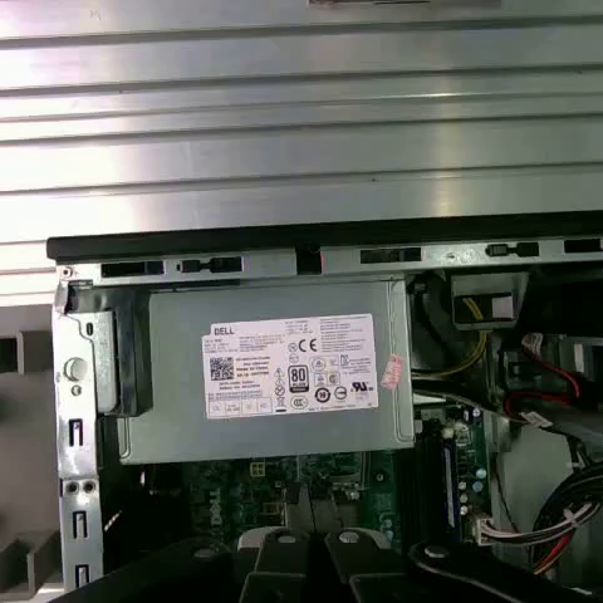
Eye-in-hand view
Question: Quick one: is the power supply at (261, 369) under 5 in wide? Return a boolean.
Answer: true

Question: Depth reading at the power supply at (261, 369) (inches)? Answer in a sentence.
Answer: It's about 8.8 in away.

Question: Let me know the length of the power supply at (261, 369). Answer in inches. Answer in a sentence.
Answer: I make the power supply at (261, 369) about 4.6 in.

